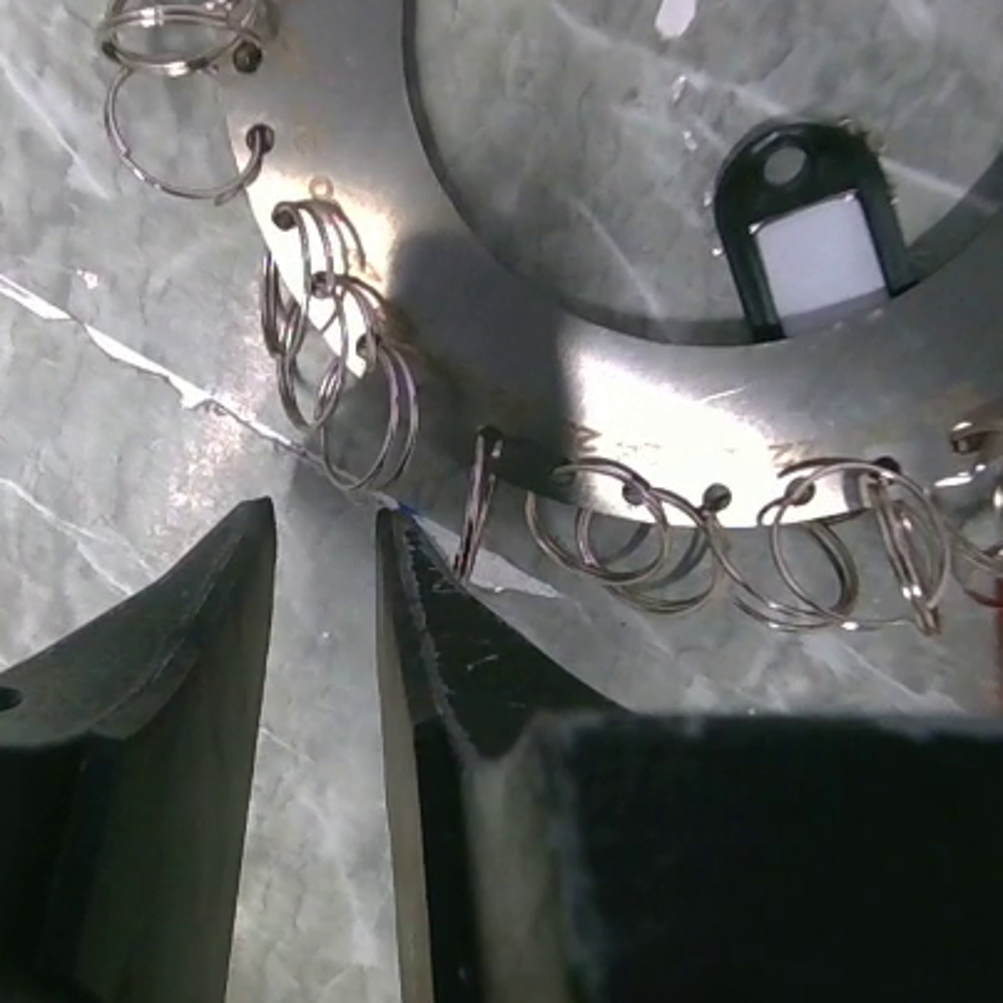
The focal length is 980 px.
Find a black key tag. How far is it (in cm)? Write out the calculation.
Location: (805, 205)
Endpoints: (776, 125), (840, 319)
Size in pixels = √((840 - 776)² + (319 - 125)²) = 204 px
Physical size ≈ 2.8 cm
Depth = focal length · physical size / size in pixels = 980 · 2.8 / 204 = 13.5 cm
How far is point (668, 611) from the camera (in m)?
0.15
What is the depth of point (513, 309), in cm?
14.6
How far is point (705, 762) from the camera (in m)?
0.03
